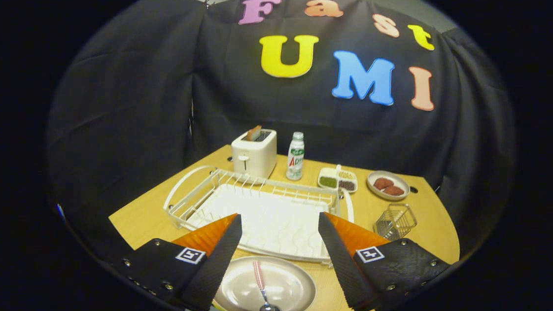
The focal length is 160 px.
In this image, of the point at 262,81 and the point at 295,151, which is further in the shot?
the point at 262,81

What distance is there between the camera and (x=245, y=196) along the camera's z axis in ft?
1.576

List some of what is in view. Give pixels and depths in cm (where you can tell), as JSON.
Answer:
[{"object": "spoon", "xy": [262, 290]}, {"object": "table", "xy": [140, 216]}, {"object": "small wire basket", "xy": [395, 220]}, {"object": "white wire dish rack", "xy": [259, 206]}, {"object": "small bottle", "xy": [295, 155], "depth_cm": 54.7}, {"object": "grey plate", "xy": [286, 286]}]

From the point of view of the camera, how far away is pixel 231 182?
1.789 ft

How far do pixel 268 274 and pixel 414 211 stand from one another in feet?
1.641

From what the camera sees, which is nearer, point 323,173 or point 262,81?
point 323,173

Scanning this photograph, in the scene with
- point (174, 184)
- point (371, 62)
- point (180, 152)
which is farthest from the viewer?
point (180, 152)

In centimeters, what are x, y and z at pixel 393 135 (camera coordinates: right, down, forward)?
(65.4, -12.9, 72.8)

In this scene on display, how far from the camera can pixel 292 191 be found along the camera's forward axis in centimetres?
50.9

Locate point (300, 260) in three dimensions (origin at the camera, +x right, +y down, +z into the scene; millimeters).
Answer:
(46, 248, 262)

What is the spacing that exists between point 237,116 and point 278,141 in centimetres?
29.4

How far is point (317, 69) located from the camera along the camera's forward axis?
0.711 meters

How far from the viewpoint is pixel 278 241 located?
0.319m

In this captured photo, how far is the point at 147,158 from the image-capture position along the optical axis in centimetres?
68.6

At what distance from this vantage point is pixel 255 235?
33.7cm

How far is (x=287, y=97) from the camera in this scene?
0.800m

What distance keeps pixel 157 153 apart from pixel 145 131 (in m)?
0.173

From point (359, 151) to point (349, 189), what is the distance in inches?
15.33
